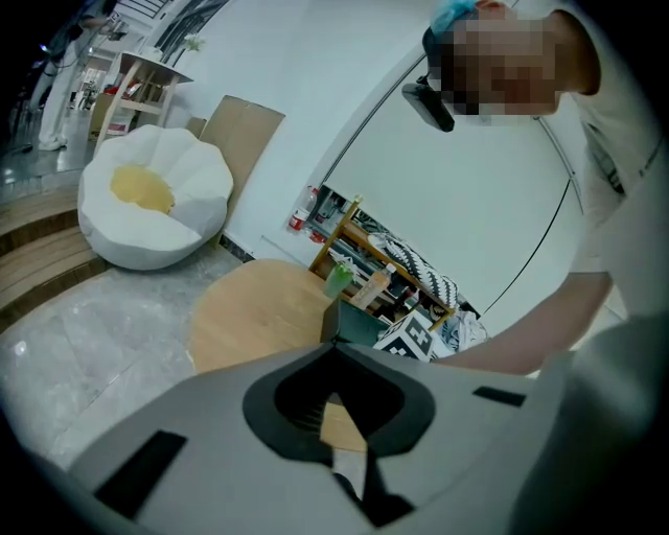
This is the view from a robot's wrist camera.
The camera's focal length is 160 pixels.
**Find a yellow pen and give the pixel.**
Can't see any yellow pen

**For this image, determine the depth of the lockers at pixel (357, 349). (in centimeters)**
Not in frame

